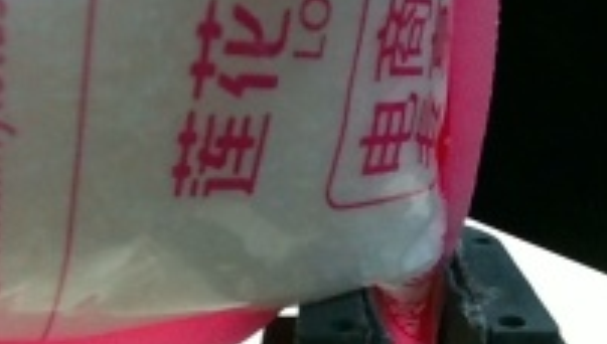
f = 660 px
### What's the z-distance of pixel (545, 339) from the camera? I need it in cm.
Roughly 7.2cm

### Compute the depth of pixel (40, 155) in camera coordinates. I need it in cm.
Roughly 6.4cm

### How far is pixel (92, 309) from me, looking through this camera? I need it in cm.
Roughly 7.6cm

